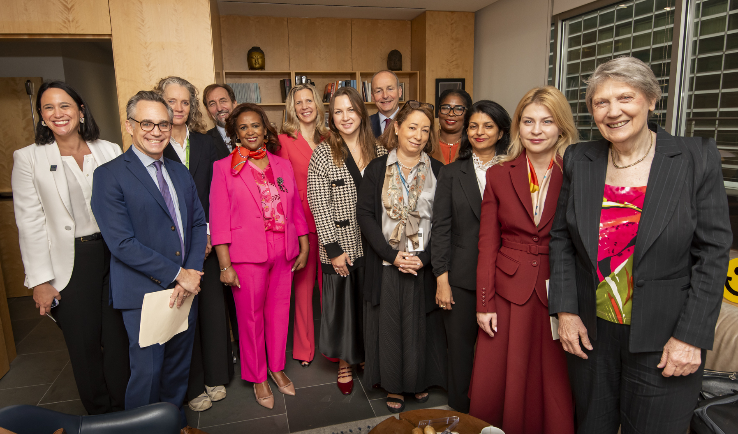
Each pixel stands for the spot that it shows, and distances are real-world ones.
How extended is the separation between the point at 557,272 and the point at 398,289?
943mm

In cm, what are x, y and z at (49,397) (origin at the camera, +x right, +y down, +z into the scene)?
(-218, 123, 292)

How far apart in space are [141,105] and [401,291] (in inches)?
64.9

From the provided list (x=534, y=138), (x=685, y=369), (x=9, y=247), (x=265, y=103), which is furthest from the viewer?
(x=265, y=103)

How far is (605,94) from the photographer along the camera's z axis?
4.92 ft

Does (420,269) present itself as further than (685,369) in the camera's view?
Yes

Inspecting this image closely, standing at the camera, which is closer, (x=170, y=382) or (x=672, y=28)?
(x=170, y=382)

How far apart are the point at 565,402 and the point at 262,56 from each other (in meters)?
5.47

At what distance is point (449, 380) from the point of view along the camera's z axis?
2.46 meters

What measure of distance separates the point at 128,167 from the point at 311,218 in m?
1.31

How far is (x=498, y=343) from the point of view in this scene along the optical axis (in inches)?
83.8

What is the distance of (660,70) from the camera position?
3578 mm

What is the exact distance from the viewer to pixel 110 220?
6.51 feet

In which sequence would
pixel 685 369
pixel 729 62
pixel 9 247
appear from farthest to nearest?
pixel 9 247 > pixel 729 62 > pixel 685 369

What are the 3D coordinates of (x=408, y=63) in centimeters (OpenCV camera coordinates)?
(61, -236, 657)

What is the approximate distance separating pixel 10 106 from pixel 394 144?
4.76 m

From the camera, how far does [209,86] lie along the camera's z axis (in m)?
3.42

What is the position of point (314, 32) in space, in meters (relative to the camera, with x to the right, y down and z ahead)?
(-0.79, -2.67, 6.19)

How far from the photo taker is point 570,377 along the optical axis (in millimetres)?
1813

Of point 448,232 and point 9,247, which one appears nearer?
point 448,232

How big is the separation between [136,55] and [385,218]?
8.87 feet

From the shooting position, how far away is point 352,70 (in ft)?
20.5

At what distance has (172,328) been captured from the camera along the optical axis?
7.18 feet
